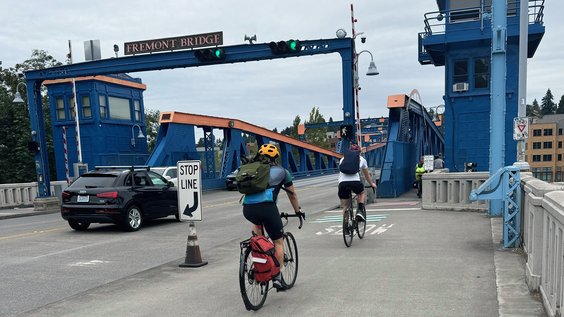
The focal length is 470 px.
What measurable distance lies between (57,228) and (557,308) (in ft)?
39.2

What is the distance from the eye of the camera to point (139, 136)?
3164 centimetres

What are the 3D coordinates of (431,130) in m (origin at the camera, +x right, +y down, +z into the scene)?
(12.50, -2.38, 39.12)

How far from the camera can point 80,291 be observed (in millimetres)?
6266

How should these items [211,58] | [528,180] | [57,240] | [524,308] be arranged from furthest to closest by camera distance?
[211,58]
[57,240]
[528,180]
[524,308]

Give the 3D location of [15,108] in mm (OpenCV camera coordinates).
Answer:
(-20827, -3928, 36531)

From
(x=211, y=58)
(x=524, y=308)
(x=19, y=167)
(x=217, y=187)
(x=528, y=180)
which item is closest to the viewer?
(x=524, y=308)

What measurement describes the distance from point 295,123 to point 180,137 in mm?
49875

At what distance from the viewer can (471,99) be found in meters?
20.9

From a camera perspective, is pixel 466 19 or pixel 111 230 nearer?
pixel 111 230

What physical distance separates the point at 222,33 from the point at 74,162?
17811mm

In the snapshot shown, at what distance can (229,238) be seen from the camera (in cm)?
1035

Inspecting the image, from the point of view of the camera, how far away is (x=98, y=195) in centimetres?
1112

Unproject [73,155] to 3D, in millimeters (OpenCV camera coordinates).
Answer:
(-13786, -175, 30938)

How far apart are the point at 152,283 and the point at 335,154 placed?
47.5 metres

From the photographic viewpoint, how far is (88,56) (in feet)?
67.4

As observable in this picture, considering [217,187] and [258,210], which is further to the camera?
[217,187]

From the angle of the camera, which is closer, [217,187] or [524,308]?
[524,308]

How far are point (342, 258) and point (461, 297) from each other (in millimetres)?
2540

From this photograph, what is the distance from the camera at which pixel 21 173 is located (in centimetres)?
3572

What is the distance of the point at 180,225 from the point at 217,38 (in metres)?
8.99

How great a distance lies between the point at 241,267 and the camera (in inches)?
185

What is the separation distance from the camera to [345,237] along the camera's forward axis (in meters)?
8.20
